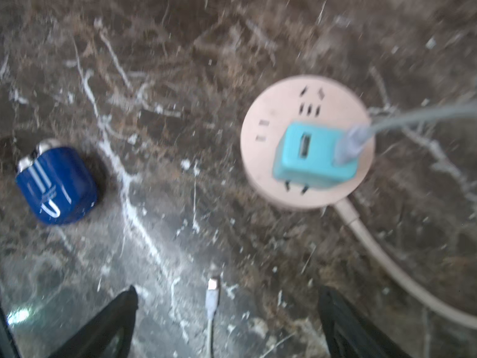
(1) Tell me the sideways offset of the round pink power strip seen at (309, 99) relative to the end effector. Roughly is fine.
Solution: 64 mm right.
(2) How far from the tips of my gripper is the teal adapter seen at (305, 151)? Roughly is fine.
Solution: 81 mm.
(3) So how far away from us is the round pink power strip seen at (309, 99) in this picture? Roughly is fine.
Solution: 166 mm.
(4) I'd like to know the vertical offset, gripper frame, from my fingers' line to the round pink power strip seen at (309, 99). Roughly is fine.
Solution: 70 mm up.
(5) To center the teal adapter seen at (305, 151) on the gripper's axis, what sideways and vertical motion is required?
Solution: 42 mm right, 52 mm up.
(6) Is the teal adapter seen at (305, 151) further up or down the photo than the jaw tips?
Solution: Up.
